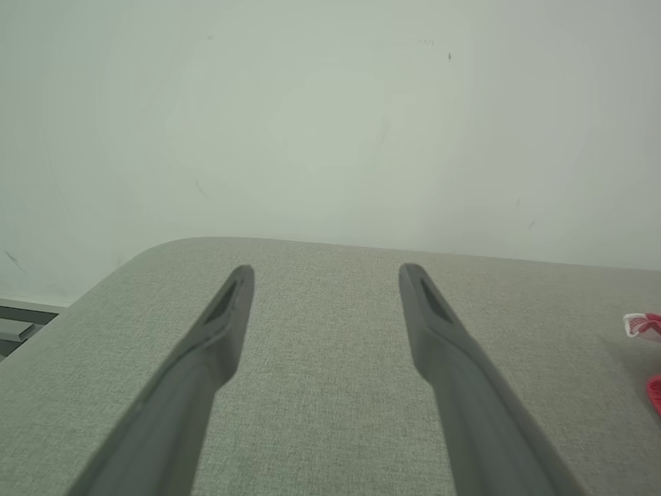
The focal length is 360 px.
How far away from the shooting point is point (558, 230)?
0.602m

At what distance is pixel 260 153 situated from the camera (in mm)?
600

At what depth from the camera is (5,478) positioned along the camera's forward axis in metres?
0.189

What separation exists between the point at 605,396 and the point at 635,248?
19.24 inches

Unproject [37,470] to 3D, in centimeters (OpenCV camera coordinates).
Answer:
(-17.8, 13.5, 19.5)

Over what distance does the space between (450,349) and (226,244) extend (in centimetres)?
43.9

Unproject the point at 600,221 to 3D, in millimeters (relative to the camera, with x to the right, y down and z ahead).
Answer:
(447, -44, 589)

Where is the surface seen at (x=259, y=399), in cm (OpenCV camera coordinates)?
(-5.0, 10.7, 24.2)

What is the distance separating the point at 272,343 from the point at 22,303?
83.4cm

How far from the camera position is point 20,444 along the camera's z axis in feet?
0.688

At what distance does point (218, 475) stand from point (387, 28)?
1.857 ft

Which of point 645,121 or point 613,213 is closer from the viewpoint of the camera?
point 645,121

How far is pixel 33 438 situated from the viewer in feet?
0.702

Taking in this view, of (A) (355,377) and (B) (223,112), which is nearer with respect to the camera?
(A) (355,377)

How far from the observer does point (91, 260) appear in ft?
2.365

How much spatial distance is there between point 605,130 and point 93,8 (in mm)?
806

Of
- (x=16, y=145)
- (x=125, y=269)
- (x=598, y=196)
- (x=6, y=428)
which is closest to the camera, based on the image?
(x=6, y=428)

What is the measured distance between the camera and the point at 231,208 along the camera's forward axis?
64.4cm

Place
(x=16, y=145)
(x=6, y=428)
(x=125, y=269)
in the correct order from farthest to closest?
(x=16, y=145) → (x=125, y=269) → (x=6, y=428)

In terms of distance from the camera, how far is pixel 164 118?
594mm

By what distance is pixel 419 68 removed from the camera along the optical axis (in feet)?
1.736

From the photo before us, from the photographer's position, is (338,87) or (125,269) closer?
(125,269)

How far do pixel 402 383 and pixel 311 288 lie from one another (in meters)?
0.147
